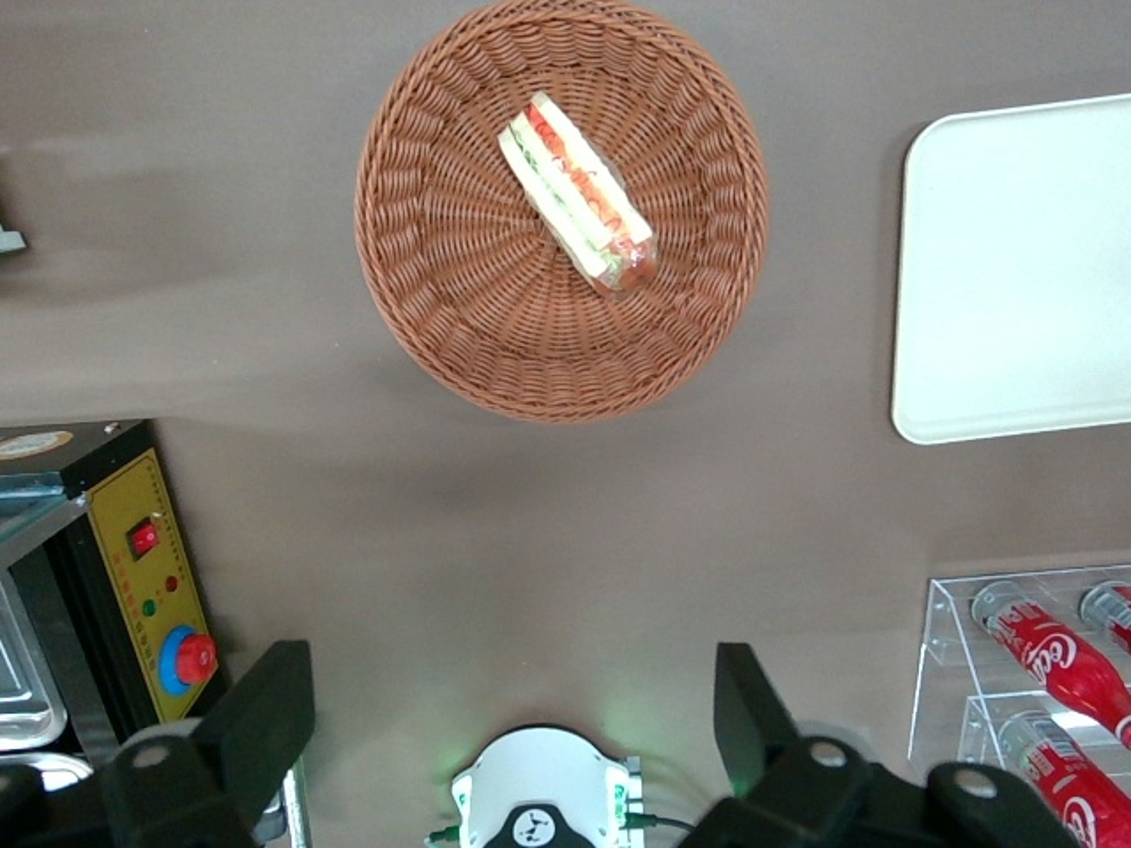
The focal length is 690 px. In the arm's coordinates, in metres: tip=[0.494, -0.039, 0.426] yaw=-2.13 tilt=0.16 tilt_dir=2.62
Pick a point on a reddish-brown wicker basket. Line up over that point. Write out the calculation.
Reddish-brown wicker basket: pixel (478, 290)
Where the gripper would land: (548, 334)
Offset right in the picture ≈ -0.055 m
Offset up in the picture ≈ 0.035 m
Picture right, in the arm's axes = (cos(yaw), sin(yaw)) = (cos(-2.13), sin(-2.13)) = (-0.531, -0.848)
Picture up, in the arm's axes = (-sin(yaw), cos(yaw)) = (0.848, -0.531)
Move = offset right · picture right + offset up · picture up = -0.055 · (-0.531, -0.848) + 0.035 · (0.848, -0.531) = (0.059, 0.028) m
Goal = tip + move = (0.494, -0.039) + (0.059, 0.028) = (0.553, -0.011) m
Length of the move = √(0.059² + 0.028²) = 0.065 m
Lined up before the move (within 0.02 m)? 0.065 ≥ 0.02, so no
